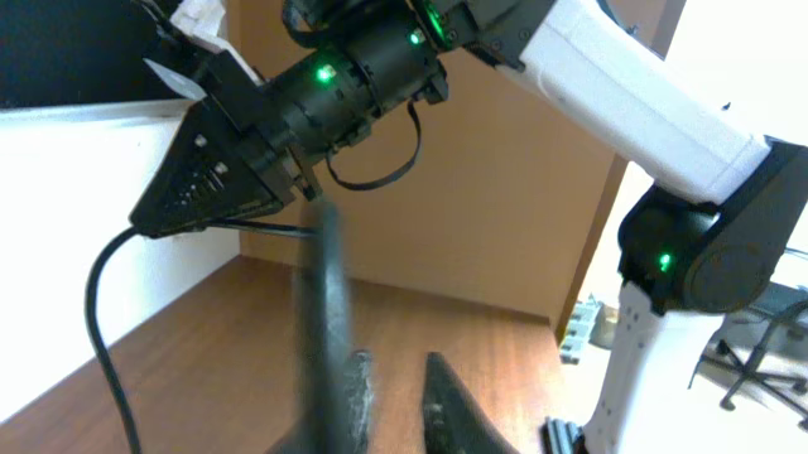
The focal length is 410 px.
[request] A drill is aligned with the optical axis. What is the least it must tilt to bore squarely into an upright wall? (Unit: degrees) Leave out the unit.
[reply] 20
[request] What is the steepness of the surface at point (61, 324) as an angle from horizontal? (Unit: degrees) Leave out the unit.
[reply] 89
